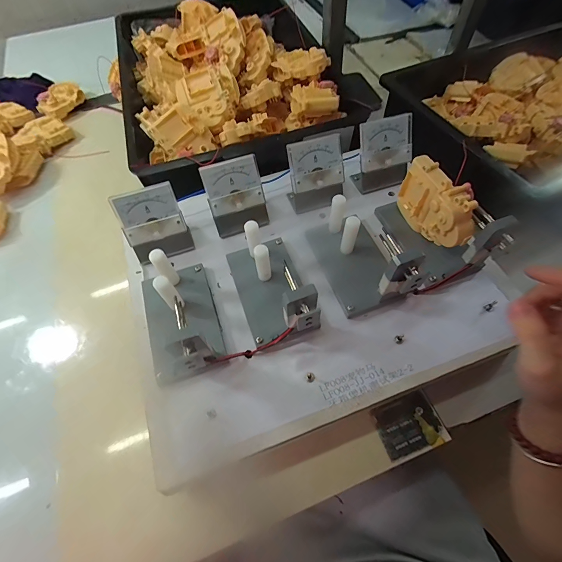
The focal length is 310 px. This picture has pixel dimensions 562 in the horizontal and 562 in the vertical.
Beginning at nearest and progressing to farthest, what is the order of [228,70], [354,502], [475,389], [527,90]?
[475,389], [354,502], [228,70], [527,90]

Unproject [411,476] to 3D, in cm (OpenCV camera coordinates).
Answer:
(18.2, 27.2, 43.0)

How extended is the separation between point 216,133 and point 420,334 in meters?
0.392

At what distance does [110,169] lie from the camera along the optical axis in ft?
1.804

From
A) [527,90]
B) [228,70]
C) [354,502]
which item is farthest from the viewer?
[527,90]

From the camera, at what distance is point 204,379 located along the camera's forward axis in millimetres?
297

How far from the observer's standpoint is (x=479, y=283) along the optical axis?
1.112ft

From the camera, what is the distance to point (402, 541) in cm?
39.3

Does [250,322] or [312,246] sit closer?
[250,322]

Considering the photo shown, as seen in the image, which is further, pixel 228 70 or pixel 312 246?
pixel 228 70

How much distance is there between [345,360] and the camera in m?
0.304

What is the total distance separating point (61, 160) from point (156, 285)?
18.37 inches

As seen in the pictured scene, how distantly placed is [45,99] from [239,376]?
2.280ft

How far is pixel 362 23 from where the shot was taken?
0.965 meters

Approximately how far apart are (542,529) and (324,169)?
0.432m

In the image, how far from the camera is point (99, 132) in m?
0.611

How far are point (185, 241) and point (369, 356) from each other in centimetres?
24.8

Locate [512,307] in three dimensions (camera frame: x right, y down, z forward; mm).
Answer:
(178, 20, 237)

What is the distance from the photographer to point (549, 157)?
0.458 m

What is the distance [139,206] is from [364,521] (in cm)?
48.0

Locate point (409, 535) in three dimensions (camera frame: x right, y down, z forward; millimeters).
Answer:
(165, 326, 396)

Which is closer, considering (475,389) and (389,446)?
(389,446)

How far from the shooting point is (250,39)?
53.4cm
